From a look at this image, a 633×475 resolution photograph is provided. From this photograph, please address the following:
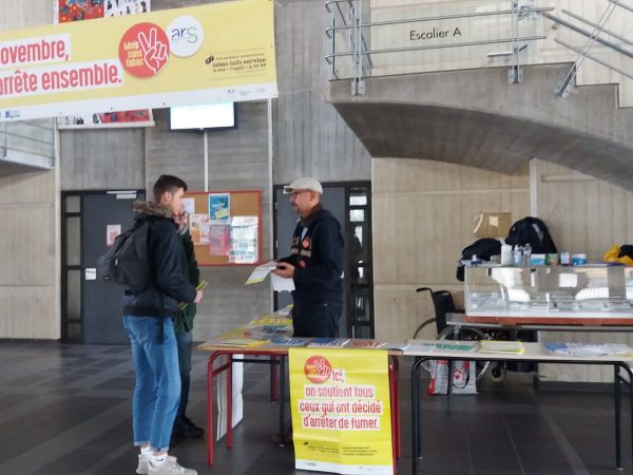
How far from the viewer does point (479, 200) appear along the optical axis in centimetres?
807

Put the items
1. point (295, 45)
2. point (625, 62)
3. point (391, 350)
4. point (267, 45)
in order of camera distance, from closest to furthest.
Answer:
point (391, 350)
point (267, 45)
point (625, 62)
point (295, 45)

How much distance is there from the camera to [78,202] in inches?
377

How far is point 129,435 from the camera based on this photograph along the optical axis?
16.0ft

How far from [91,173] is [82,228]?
84 centimetres

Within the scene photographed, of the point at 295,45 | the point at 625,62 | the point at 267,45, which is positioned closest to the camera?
the point at 267,45

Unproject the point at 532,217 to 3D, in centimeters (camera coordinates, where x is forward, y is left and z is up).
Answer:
(651, -215, 19)

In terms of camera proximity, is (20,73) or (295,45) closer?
(20,73)

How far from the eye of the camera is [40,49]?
206 inches

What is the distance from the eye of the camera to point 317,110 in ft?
29.0

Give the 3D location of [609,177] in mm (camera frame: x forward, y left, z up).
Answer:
(6298, -2798, 571)

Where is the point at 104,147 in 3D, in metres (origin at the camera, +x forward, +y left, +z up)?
(9.40, 3.17, 1.35)

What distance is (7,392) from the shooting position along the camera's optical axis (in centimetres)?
632

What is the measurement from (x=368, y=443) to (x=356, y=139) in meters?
5.44

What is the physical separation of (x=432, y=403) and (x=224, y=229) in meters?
4.11

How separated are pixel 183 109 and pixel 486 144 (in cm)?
447

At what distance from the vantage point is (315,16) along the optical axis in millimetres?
8811

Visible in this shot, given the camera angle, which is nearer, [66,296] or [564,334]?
[564,334]

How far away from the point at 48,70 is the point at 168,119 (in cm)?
389

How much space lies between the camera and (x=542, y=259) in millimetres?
5946

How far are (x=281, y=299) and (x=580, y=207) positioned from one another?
414 centimetres

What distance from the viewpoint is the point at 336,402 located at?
3.95m

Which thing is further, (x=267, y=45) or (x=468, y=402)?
(x=468, y=402)
